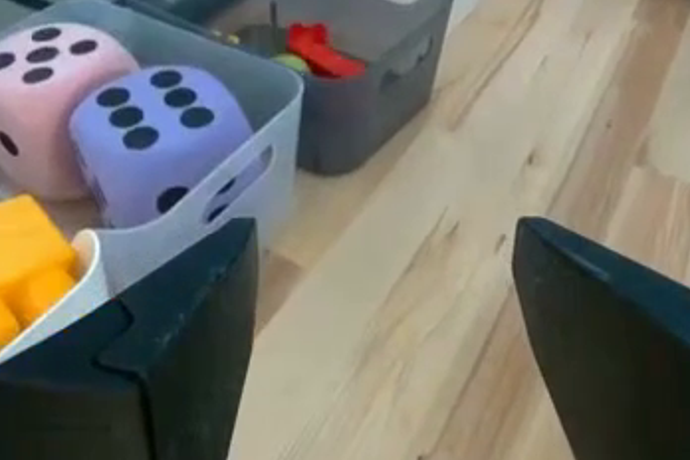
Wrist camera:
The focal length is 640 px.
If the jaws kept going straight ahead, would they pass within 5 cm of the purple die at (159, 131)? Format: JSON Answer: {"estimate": false}
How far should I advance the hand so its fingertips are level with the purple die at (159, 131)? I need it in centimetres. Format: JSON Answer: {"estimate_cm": 19.3}
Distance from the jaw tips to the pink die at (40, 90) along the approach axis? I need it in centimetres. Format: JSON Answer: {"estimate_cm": 23.0}
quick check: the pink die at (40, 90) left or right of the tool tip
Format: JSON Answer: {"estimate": "left"}
